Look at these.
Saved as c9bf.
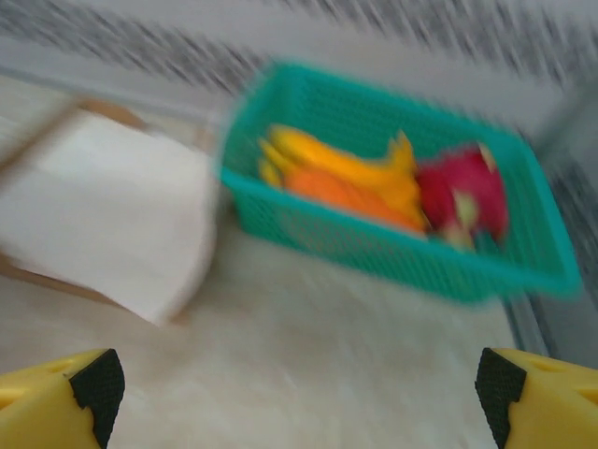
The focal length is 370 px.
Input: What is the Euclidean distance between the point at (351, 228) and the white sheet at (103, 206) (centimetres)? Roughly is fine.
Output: Around 24 cm.
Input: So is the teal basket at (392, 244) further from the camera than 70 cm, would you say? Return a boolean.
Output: False
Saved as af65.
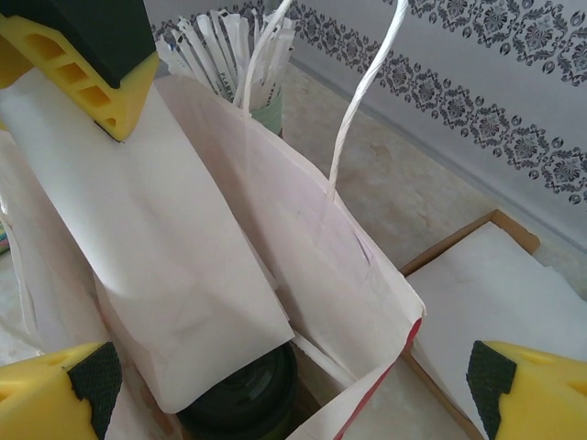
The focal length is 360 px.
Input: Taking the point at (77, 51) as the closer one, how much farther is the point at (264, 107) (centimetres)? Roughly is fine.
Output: Around 28 cm.
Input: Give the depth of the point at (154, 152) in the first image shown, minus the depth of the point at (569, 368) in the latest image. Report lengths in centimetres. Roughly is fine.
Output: 34 cm.
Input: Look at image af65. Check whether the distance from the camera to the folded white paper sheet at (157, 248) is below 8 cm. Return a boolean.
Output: False
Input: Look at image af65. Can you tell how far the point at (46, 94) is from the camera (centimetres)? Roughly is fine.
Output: Around 15 cm.
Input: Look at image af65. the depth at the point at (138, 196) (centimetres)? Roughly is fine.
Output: Around 18 cm.
